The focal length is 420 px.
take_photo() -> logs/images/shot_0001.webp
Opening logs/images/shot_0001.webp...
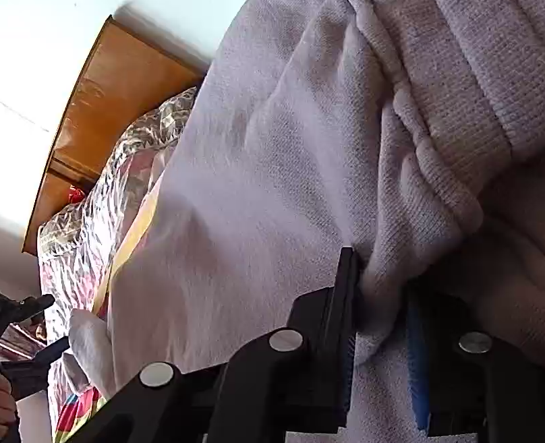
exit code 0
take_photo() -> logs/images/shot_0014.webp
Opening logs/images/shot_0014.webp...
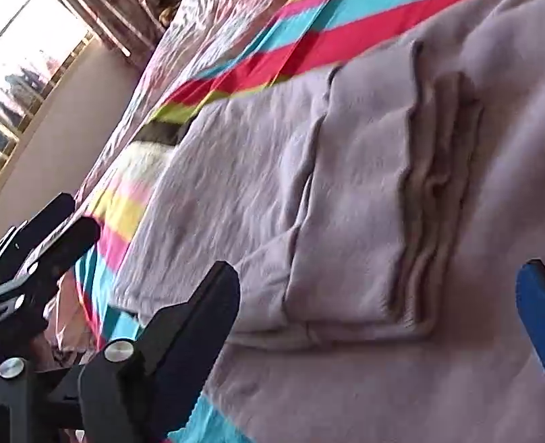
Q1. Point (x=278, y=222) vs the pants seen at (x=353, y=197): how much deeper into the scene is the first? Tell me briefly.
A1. Point (x=278, y=222) is farther from the camera than the pants seen at (x=353, y=197) by 5.1 cm.

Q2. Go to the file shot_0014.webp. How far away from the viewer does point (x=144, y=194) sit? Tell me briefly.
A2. Point (x=144, y=194) is at a depth of 50.3 cm.

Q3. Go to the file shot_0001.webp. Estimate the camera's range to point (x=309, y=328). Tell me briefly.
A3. The camera is separated from point (x=309, y=328) by 9.5 cm.

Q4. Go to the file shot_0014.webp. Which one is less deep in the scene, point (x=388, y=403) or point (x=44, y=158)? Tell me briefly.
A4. Of point (x=44, y=158) and point (x=388, y=403), the one nearer the lens is point (x=388, y=403).

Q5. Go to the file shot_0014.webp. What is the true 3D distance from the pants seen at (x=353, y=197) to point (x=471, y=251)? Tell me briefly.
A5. The real-world distance between the pants seen at (x=353, y=197) and point (x=471, y=251) is approximately 6.2 cm.

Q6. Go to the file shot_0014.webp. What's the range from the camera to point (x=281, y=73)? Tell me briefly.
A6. The camera sees point (x=281, y=73) at a depth of 41.3 cm.

